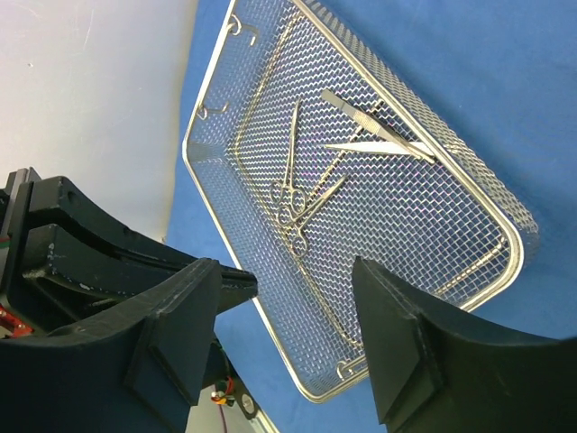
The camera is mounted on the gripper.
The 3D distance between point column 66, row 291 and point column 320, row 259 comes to 0.28 meters.
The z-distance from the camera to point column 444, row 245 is 0.28 meters.
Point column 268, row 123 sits 0.43 meters from the camera.
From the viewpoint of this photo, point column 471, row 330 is 0.07 meters away.
